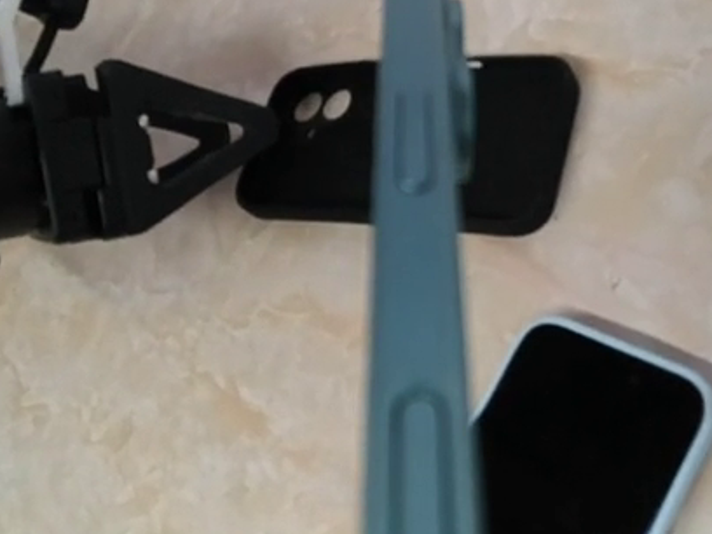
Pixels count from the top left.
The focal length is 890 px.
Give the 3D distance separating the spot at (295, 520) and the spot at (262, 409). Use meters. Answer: Around 0.050 meters.
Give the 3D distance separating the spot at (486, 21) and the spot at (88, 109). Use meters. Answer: Around 0.173 meters.
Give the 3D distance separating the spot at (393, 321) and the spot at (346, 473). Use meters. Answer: Around 0.265 meters.
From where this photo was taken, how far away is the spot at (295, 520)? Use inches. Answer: I'd say 13.1 inches.
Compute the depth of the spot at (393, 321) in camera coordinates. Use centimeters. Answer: The spot at (393, 321) sits about 7.4 centimeters away.
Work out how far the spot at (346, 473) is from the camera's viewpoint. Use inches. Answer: Depth: 13.0 inches.
